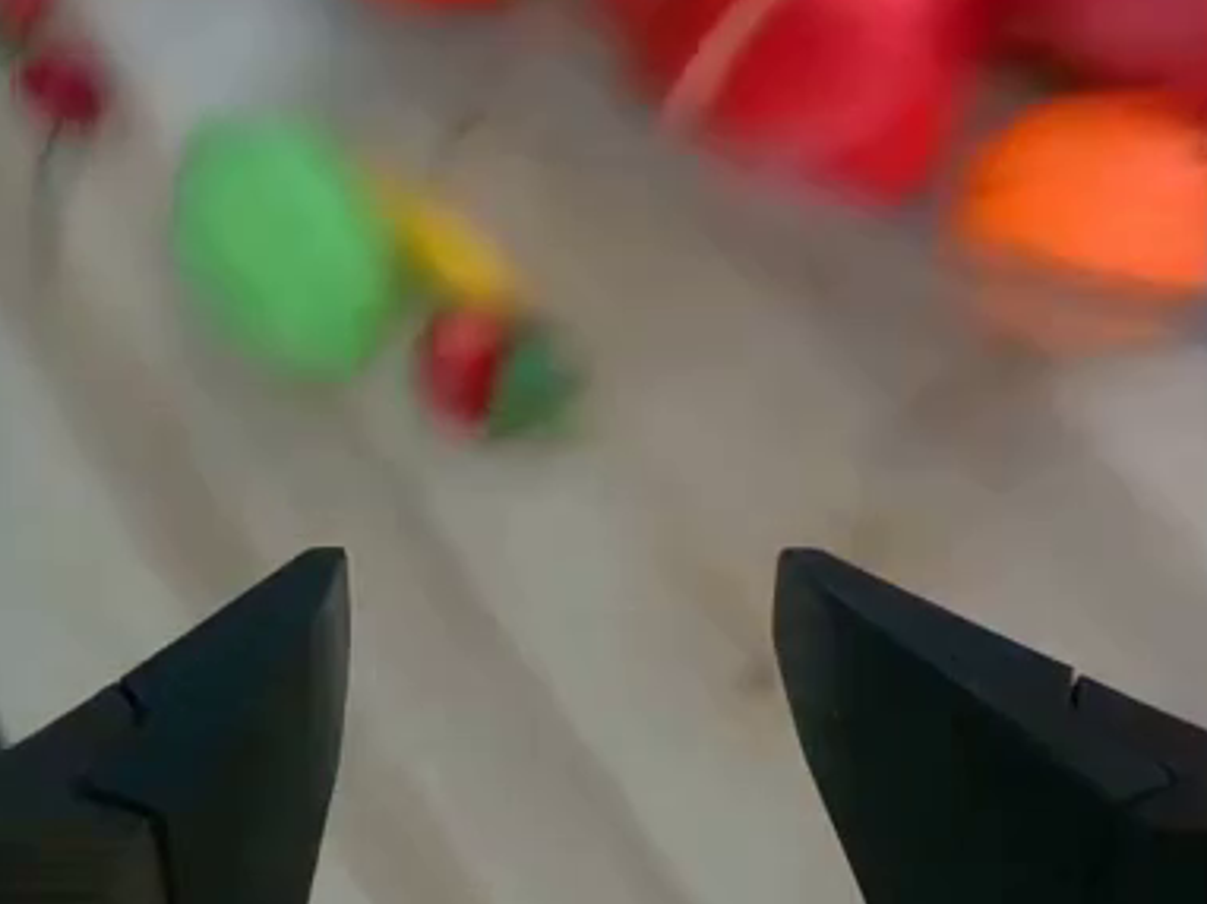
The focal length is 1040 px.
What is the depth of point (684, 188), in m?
0.25
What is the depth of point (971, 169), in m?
0.21
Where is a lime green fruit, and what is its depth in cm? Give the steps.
Pixel: (282, 235)
Opposite edges: (285, 121), (285, 368)
Size in pixels = 368 − 121 = 247 px
True size ≈ 6.0 cm
Distance from the camera = focal length × true size / size in pixels = 1040 × 6.0 / 247 = 25.3 cm
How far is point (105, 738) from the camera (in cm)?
6.6
